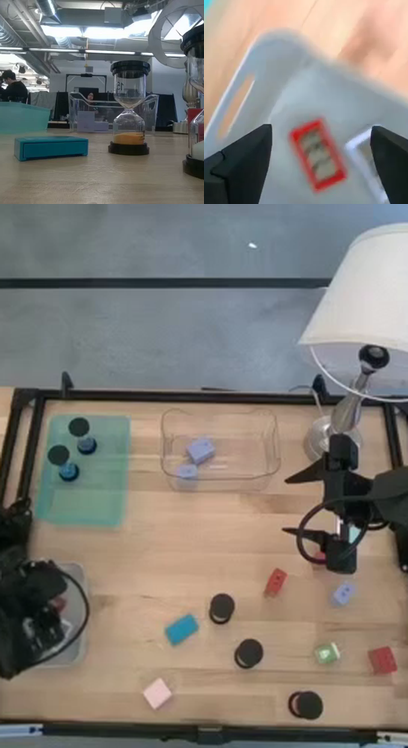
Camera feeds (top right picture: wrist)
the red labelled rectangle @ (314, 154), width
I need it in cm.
3.8
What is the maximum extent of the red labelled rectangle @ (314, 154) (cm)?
6.6
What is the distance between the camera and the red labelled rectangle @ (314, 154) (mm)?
216
